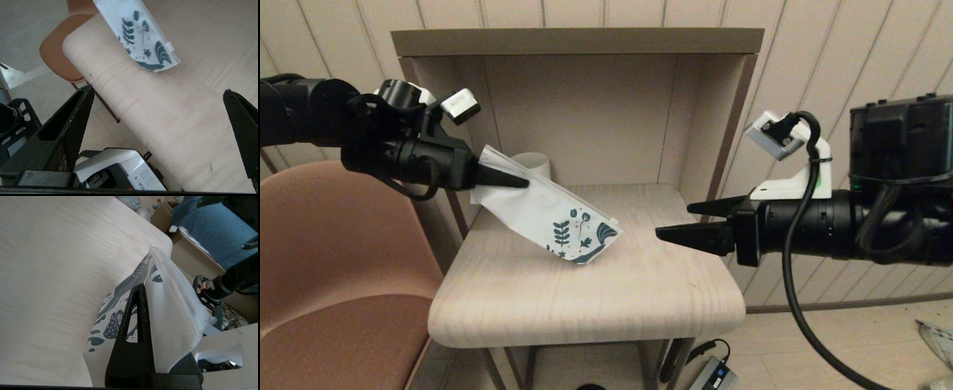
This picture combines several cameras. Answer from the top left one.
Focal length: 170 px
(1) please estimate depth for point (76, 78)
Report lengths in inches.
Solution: about 31.6 inches
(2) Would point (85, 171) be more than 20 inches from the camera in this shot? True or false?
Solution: true
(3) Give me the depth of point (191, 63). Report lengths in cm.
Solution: about 29.5 centimeters
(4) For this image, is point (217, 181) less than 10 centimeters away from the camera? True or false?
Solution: false
